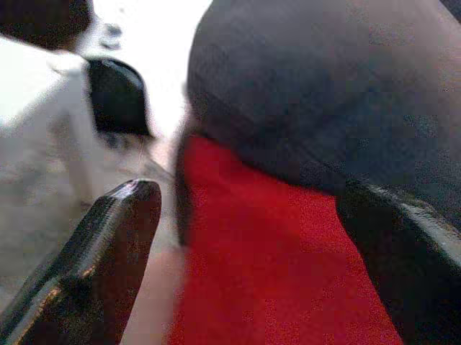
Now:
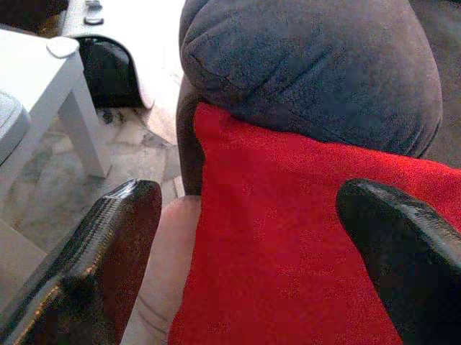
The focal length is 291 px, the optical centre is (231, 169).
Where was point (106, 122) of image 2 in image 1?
[110, 147]
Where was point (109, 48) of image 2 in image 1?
[121, 72]
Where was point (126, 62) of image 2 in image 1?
[138, 88]
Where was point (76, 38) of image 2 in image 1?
[90, 59]
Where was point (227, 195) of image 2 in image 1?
[222, 264]
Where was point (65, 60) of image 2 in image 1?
[66, 75]
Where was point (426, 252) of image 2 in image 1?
on the gripper
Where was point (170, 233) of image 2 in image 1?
[148, 288]
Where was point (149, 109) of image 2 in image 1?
[155, 138]
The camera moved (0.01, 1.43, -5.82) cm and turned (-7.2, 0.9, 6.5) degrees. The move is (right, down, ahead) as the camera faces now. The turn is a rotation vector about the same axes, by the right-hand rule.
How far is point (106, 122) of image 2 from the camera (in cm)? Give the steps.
In image 1: (110, 147)
Lens distortion: small
Without the rotation = (110, 147) rotated by (7.2, -0.9, -6.5) degrees = (99, 124)
Disparity in x = 99 − 106 = -7 px, too small to triangulate
Estimated depth ≈ 82.5 cm
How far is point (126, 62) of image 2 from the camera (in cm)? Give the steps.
In image 1: (138, 88)
Lens distortion: small
Without the rotation = (138, 88) rotated by (7.2, -0.9, -6.5) degrees = (118, 59)
Disparity in x = 118 − 126 = -8 px, too small to triangulate
Estimated depth ≈ 75.5 cm
